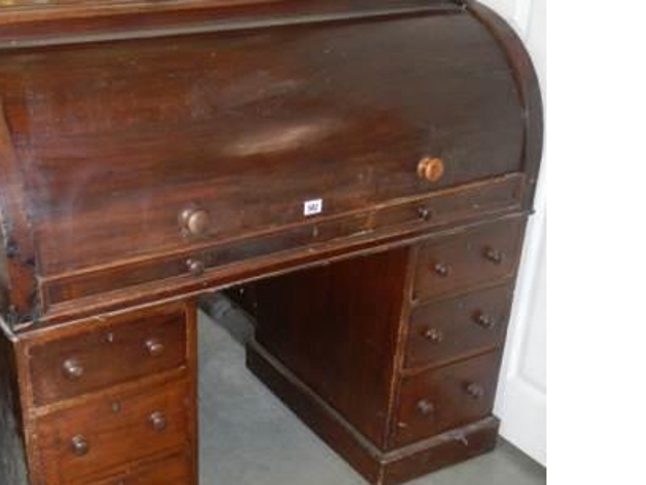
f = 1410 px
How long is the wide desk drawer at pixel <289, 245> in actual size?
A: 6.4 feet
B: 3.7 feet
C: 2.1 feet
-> B: 3.7 feet
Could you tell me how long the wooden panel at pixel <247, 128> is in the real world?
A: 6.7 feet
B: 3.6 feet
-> B: 3.6 feet
